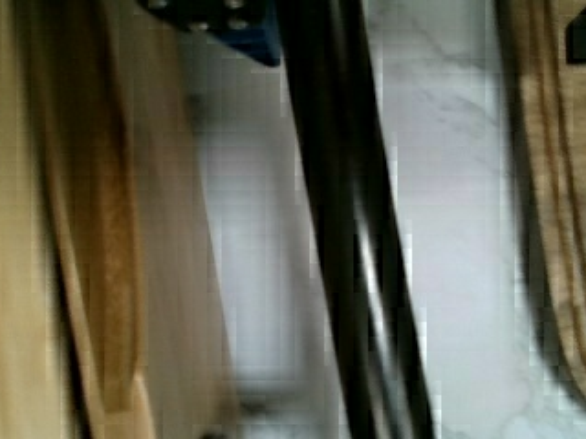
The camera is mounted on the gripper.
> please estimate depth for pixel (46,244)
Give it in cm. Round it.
10 cm
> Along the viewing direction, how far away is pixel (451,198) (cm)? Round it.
22 cm
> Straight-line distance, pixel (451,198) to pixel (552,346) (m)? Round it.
0.07 m
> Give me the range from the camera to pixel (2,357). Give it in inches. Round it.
4 in
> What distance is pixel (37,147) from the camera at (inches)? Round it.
4 in
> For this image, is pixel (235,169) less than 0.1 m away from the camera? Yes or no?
no
